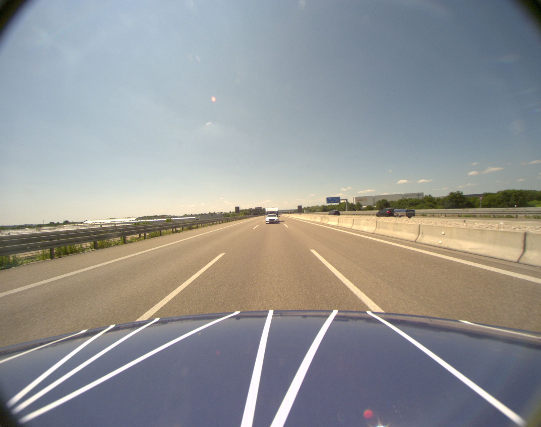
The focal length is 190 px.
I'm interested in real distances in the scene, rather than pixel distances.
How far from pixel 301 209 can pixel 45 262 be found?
50955mm

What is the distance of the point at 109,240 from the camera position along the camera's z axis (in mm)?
10779

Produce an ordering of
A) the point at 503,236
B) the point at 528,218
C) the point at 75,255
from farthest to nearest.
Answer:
1. the point at 528,218
2. the point at 75,255
3. the point at 503,236

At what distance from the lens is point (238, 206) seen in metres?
56.0

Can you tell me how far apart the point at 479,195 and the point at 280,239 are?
4629 cm

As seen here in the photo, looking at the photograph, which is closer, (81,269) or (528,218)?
(81,269)

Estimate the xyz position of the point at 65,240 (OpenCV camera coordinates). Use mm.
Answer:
(-9469, 1130, 8740)

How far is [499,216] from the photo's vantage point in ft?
71.1

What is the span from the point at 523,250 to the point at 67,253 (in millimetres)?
17055

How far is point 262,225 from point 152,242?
1442 centimetres

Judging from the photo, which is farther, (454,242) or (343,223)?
(343,223)

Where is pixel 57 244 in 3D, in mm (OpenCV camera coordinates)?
(-9265, 1241, 8212)

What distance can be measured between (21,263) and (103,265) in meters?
3.85

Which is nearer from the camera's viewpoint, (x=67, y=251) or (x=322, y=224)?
(x=67, y=251)

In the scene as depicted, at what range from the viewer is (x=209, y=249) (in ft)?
30.2

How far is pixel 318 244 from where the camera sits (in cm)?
942

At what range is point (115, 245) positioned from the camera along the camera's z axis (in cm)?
1183

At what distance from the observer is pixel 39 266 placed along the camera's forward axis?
7.35 m

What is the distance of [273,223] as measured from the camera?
28.9 m

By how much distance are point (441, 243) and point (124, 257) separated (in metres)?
12.9

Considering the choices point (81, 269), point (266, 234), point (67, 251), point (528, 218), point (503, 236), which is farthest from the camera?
point (528, 218)

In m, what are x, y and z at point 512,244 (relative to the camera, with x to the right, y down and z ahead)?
(6.48, 0.77, 5.11)

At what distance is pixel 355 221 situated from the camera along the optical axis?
15.0 m
